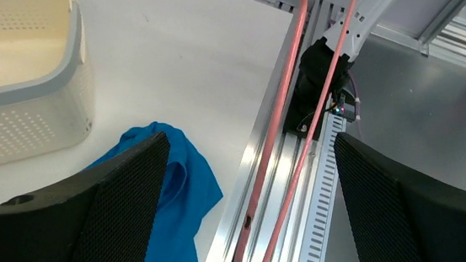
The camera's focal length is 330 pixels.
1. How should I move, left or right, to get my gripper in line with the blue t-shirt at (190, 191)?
Looks like left.
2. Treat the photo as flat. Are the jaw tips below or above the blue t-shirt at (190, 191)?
The jaw tips appear above the blue t-shirt at (190, 191) in the photo.
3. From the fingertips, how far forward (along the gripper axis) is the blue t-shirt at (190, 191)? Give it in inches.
4.6in or so.
